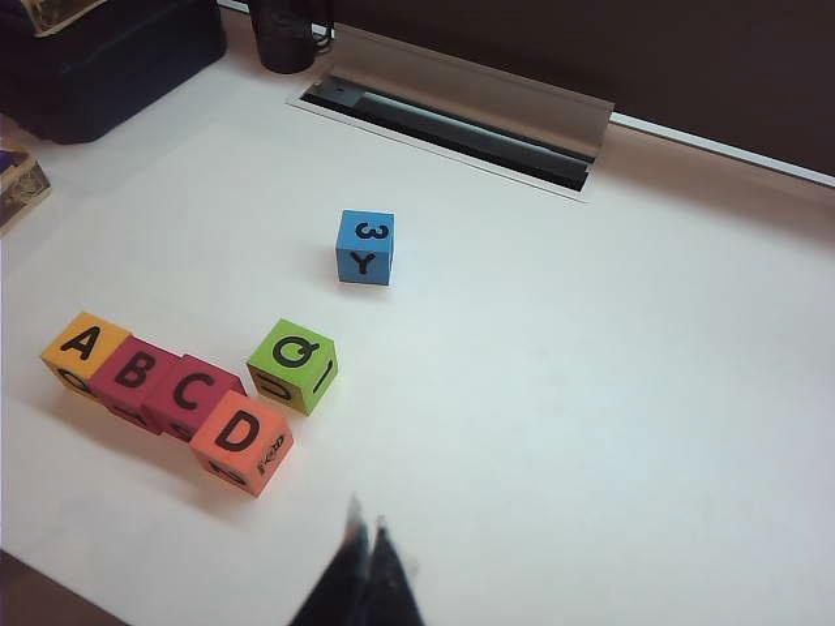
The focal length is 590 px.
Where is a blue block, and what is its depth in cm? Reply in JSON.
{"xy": [367, 234], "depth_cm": 56.2}
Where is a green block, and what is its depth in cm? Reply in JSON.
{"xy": [294, 368], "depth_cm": 47.2}
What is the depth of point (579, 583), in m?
0.434
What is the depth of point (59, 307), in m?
0.558
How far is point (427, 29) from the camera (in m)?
0.747
